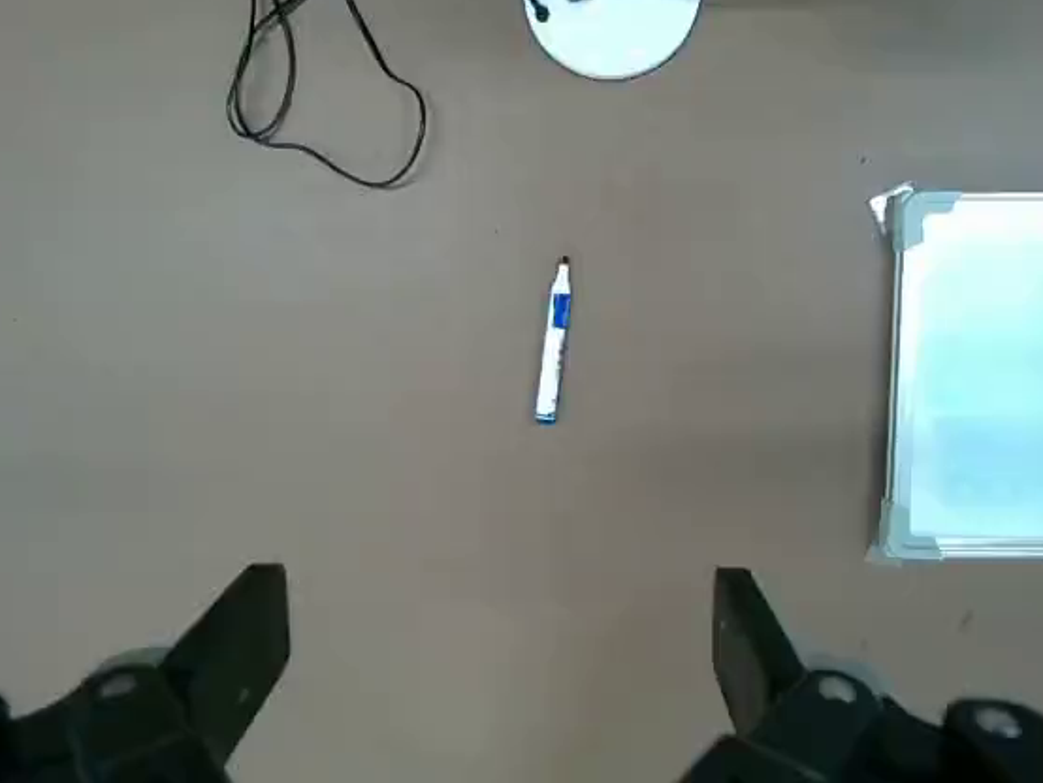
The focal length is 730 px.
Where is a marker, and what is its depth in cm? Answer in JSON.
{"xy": [550, 345], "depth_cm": 59.4}
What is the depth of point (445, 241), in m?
0.60
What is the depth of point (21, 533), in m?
0.63
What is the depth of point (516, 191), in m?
0.60
